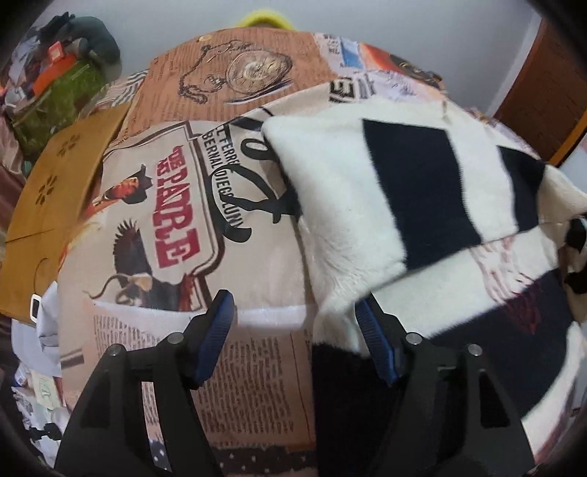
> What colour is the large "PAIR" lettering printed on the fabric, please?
The large lettering is red.
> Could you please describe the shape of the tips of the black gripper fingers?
The fingers narrow towards rounded tips.
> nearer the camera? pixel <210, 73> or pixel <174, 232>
Pixel <174, 232>
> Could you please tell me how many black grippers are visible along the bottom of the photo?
Two grippers.
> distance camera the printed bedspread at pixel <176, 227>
17.3 cm
